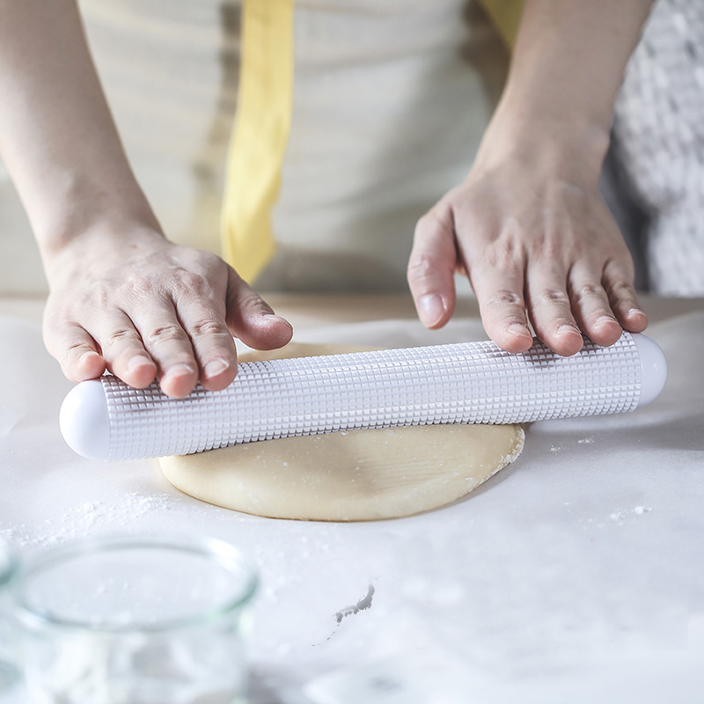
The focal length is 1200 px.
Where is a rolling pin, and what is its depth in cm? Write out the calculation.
Position in the image: (363, 394)
Opposite edges: (63, 425), (666, 368)
Apparent size = sqrt((666 - 63)^2 + (425 - 368)^2) = 606 px
Physical size ≈ 32.1 cm
Distance = focal length * physical size / apparent size = 1200 * 32.1 / 606 = 63.6 cm
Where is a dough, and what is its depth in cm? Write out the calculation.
Position in the image: (348, 468)
Opposite edges: (165, 476), (519, 452)
Apparent size = sqrt((519 - 165)^2 + (476 - 452)^2) = 355 px
Physical size ≈ 18.3 cm
Distance = focal length * physical size / apparent size = 1200 * 18.3 / 355 = 61.9 cm
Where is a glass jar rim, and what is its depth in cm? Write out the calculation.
Position in the image: (133, 543)
Opposite edges: (10, 590), (256, 575)
Apparent size = sqrt((256 - 10)^2 + (590 - 575)^2) = 246 px
Physical size ≈ 9.3 cm
Distance = focal length * physical size / apparent size = 1200 * 9.3 / 246 = 45.4 cm
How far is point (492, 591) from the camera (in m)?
0.54
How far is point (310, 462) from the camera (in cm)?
61.7
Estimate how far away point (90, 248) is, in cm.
71.9
